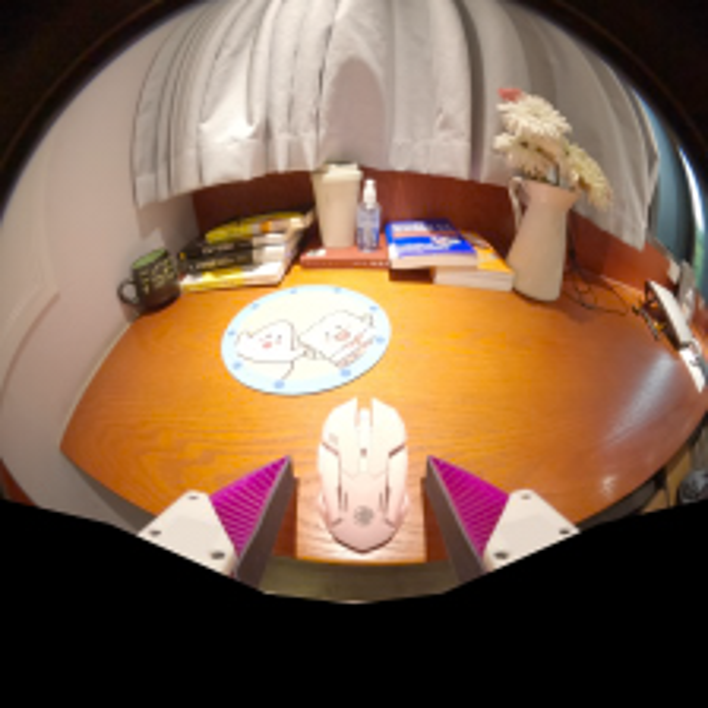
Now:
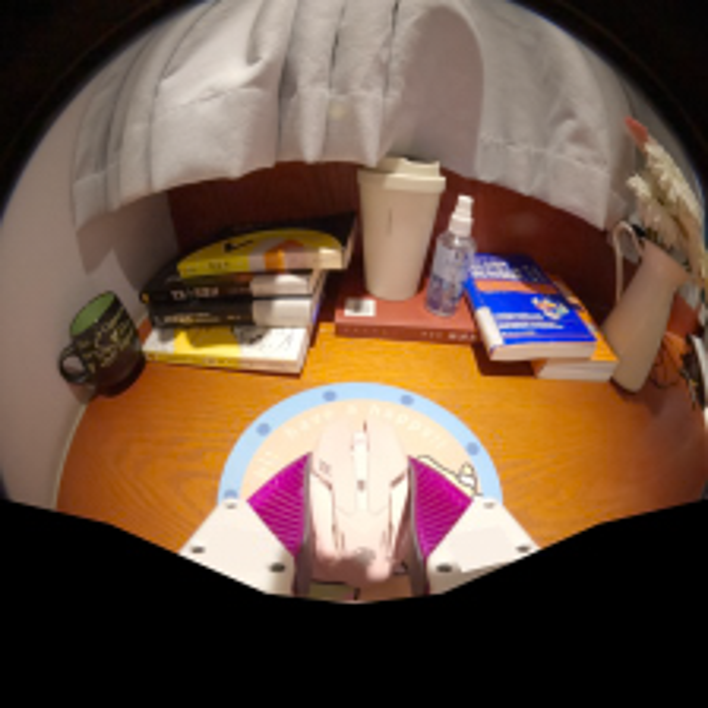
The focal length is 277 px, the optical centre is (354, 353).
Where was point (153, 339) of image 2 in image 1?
[188, 278]
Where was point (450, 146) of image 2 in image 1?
[367, 152]
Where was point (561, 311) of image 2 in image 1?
[452, 242]
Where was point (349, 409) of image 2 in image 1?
[304, 296]
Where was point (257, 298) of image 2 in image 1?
[255, 247]
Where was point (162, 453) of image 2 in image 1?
[192, 327]
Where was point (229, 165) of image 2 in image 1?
[243, 175]
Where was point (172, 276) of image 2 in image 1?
[201, 242]
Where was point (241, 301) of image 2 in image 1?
[246, 250]
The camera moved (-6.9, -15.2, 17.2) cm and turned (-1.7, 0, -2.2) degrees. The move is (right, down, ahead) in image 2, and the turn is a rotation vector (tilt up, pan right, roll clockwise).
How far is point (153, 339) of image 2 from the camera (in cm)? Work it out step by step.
In image 1: (188, 278)
Lens distortion: too large to triangulate
Depth by eye ≈ 27.5 cm
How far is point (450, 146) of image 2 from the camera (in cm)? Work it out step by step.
In image 1: (367, 152)
Lens distortion: too large to triangulate
Depth by eye ≈ 22.9 cm
